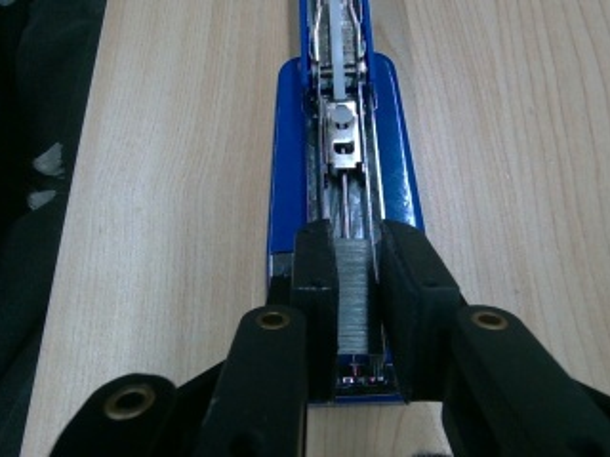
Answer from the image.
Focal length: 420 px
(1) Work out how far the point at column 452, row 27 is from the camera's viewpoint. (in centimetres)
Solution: 18.2 centimetres
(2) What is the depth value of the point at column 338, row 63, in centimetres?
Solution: 14.1 centimetres
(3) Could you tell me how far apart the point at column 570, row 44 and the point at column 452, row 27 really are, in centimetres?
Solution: 5.1 centimetres
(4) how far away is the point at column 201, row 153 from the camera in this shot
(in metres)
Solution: 0.173 metres
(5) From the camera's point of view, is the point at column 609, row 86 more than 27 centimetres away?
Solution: No
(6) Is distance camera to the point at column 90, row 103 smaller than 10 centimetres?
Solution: No
